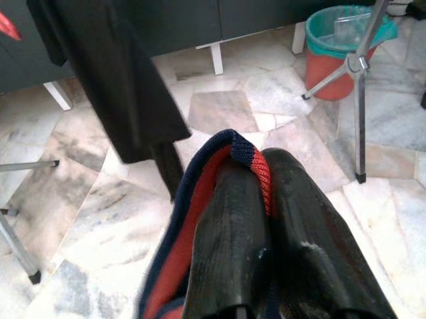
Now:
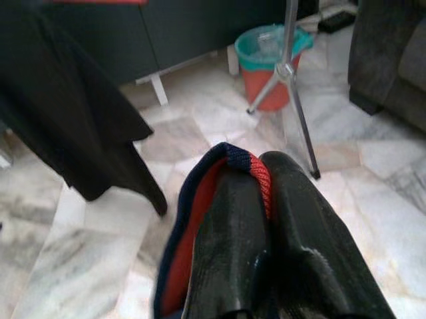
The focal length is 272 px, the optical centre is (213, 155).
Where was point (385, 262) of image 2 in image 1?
[413, 282]
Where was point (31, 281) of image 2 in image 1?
[78, 217]
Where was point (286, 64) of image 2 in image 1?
[360, 58]
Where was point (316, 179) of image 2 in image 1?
[360, 183]
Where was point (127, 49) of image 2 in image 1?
[194, 13]
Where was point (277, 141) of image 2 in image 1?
[327, 133]
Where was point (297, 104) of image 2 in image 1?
[361, 101]
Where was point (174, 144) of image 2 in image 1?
[221, 117]
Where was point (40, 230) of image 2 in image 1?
[90, 174]
